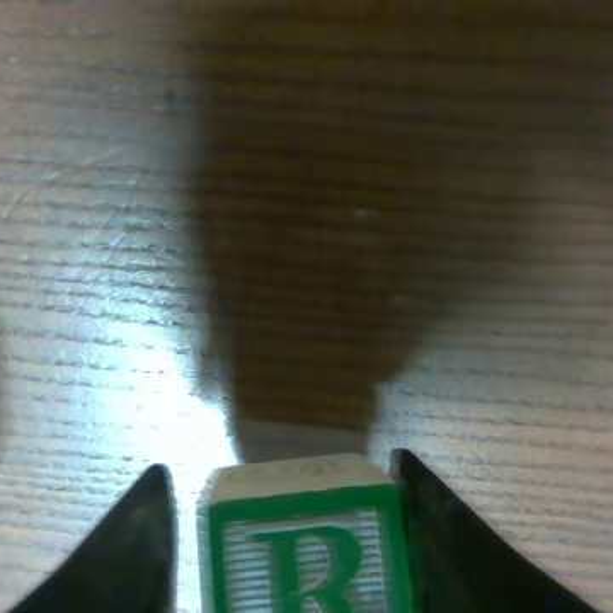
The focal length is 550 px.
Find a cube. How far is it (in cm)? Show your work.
Position in the image: (309, 554)
Edges: (208, 533), (402, 533)
Size in the image = 402 - 208 = 194 px
Actual size ≈ 2.8 cm
Depth = focal length * actual size / size in the image = 550 * 2.8 / 194 = 7.9 cm
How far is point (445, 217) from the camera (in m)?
0.098
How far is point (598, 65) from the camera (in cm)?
8.8
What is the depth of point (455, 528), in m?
0.067
